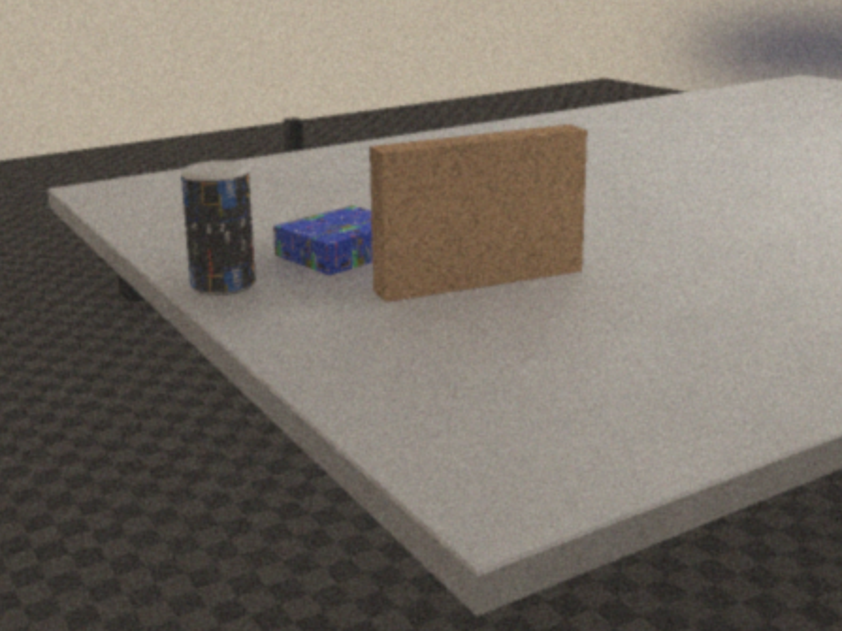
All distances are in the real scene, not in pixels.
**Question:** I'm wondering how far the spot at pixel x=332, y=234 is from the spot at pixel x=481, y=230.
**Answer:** 167 millimeters

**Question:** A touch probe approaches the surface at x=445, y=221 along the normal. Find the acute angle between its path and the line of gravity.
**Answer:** 90 deg

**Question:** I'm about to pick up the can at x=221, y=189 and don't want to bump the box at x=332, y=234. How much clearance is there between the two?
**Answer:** 61 millimeters

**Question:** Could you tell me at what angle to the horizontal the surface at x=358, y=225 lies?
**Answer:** 1 deg

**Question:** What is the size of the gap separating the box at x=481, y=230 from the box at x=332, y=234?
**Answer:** 66 millimeters

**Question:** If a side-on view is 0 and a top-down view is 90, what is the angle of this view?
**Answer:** 22 deg

